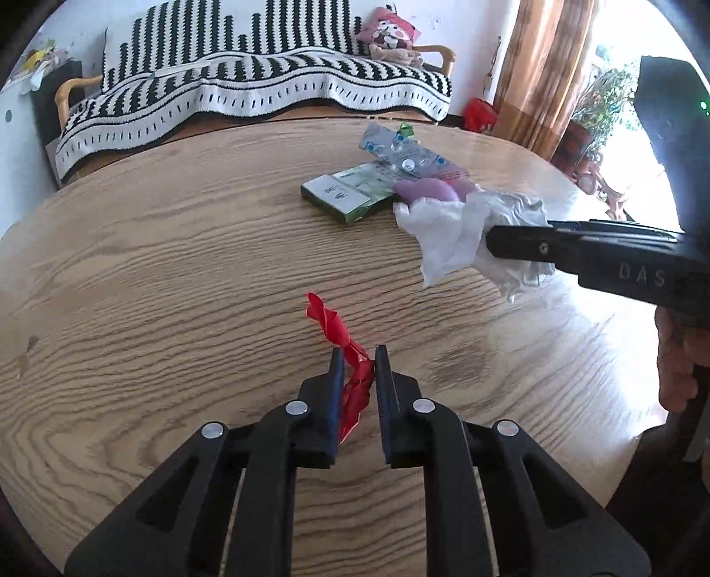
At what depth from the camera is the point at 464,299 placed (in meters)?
0.179

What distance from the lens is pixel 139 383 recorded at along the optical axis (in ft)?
0.352

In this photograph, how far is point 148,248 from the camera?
163 millimetres

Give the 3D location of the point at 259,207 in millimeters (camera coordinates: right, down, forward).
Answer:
(-79, -66, 206)

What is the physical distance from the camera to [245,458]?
0.061m

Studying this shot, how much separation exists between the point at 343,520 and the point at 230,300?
133 millimetres

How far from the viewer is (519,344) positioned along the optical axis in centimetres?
16.3

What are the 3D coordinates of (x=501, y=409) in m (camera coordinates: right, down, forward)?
(0.085, 0.070, 0.133)

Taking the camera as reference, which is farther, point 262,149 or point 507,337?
point 262,149

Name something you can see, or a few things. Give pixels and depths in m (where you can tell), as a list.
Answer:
- tissue (457, 231): 0.135 m
- twisted red wrapper (341, 341)
- round wooden worktop (177, 275): 0.154 m

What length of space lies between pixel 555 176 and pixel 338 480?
2.124ft

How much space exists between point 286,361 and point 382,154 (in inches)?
8.34

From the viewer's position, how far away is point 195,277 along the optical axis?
0.511 feet

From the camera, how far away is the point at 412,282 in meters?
0.181

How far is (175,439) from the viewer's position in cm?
9.7

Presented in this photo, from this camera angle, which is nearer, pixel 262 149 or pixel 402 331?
pixel 402 331

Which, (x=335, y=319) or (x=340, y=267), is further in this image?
(x=340, y=267)

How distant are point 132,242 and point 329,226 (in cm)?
16.6
